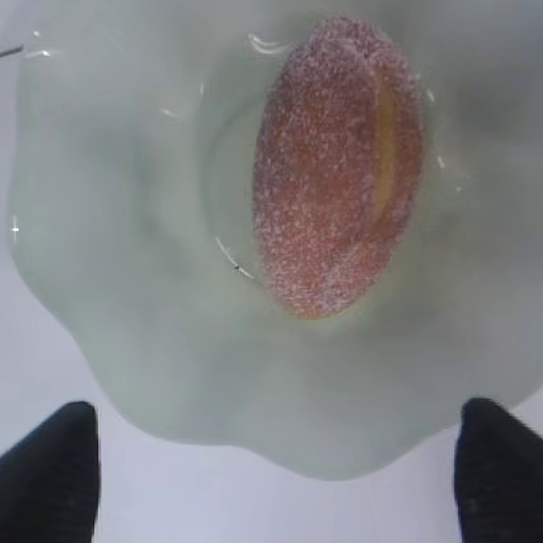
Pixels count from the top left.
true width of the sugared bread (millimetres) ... 59
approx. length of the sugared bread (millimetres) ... 113
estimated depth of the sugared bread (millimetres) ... 220
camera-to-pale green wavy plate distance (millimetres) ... 248
